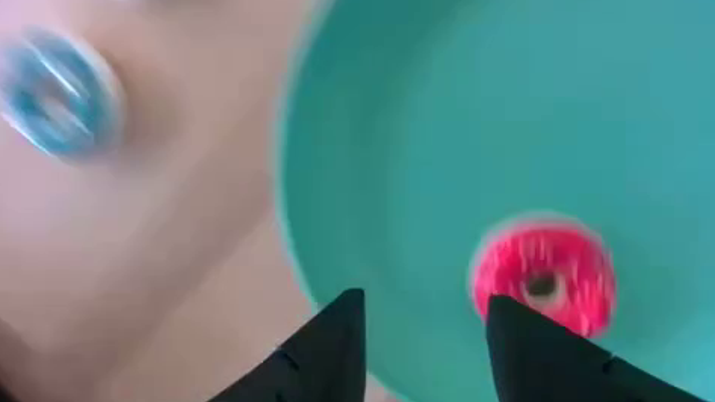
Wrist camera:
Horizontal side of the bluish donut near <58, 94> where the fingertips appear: right
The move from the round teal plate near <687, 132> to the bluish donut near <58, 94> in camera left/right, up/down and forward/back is 0.256 metres to the left, 0.025 metres up and 0.040 metres forward.
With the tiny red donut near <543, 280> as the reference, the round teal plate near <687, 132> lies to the right in the picture.
